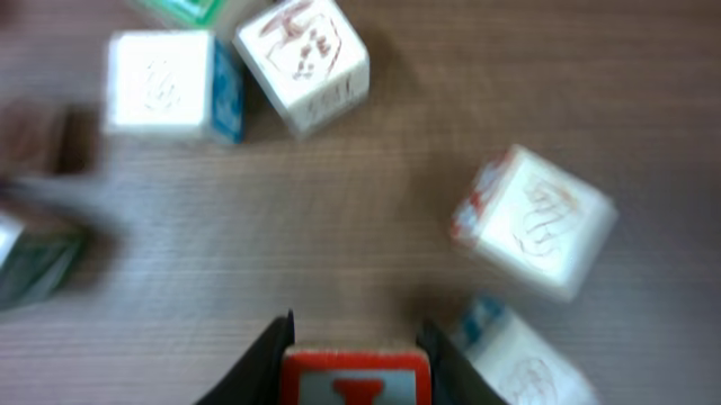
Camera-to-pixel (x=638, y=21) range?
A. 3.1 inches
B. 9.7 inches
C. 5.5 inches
C. 5.5 inches

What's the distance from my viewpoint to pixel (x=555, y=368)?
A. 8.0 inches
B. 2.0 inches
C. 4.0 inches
C. 4.0 inches

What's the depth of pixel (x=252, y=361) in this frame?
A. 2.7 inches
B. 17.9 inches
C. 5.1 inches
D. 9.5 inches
A. 2.7 inches

